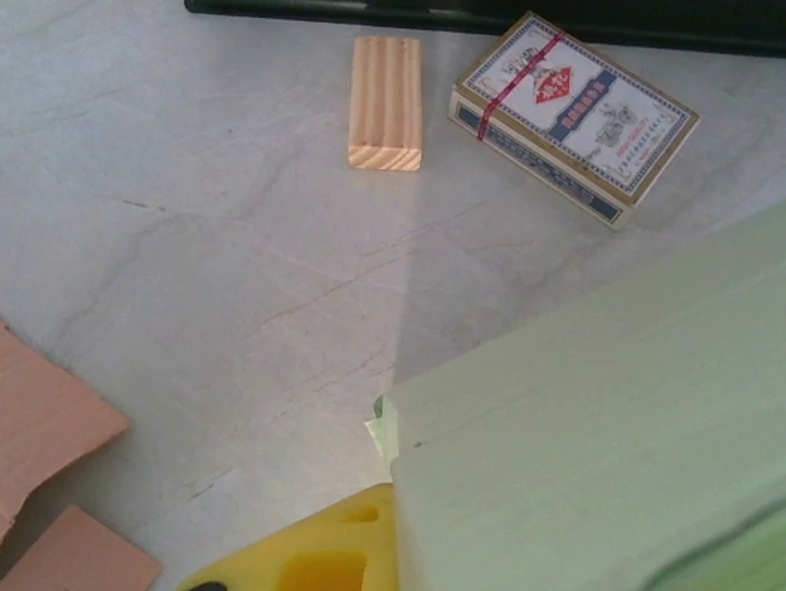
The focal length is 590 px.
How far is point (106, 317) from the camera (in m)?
0.21
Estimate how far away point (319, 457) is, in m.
0.20
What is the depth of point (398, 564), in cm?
6.7
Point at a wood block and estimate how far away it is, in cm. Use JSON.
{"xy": [387, 103], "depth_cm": 24.0}
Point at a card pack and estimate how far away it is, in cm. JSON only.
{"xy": [576, 118], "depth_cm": 23.8}
